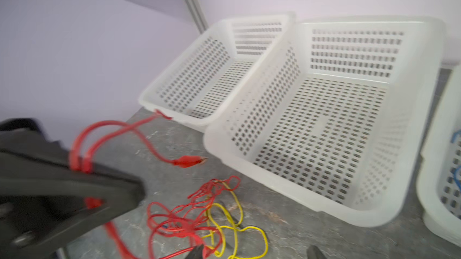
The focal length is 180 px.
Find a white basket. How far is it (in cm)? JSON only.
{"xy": [319, 128], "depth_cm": 35.5}
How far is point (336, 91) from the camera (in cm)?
39.1
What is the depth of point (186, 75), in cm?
49.4
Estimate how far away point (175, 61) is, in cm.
47.2
